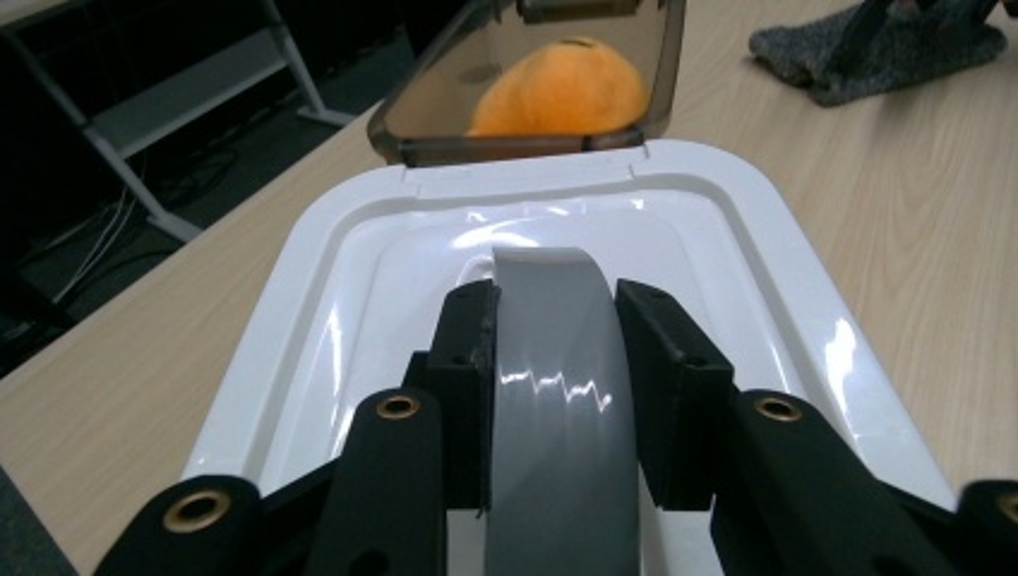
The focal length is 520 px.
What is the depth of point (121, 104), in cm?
168.3
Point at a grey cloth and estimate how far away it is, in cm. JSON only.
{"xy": [927, 44], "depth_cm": 42.9}
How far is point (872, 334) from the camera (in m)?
0.287
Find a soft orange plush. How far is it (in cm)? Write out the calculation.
Pixel: (570, 90)
Edges: (489, 87), (641, 83)
Size in pixels = sqrt((641 - 489)^2 + (87 - 83)^2) = 152 px
Actual size ≈ 10.3 cm
Depth = focal length * actual size / size in pixels = 520 * 10.3 / 152 = 35.2 cm
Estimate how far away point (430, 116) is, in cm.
34.1
